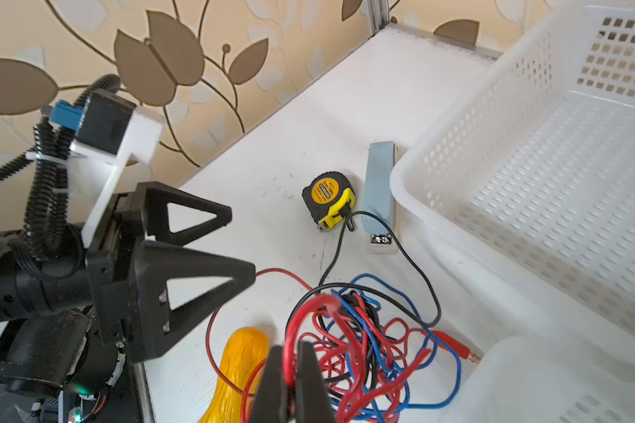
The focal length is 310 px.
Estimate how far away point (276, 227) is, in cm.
47.9
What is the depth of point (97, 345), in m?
0.395
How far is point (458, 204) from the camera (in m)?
0.386
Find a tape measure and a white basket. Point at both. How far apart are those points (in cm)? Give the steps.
Tape measure: pixel (330, 199), depth ≈ 43.0 cm
White basket: pixel (561, 183), depth ≈ 36.1 cm
Offset in the image plane ≈ 25.9 cm
Depth offset = 43.0 − 36.1 = 6.9 cm
Total distance = √(offset in the image plane² + depth offset²) = √(25.9² + 6.9²) = 26.8 cm
